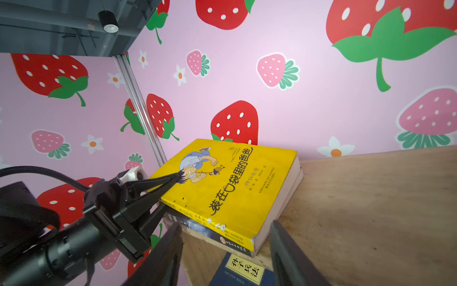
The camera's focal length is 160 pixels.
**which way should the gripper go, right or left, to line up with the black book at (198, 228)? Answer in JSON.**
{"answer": "left"}

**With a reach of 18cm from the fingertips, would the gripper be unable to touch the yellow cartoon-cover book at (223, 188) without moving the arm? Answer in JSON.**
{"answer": false}

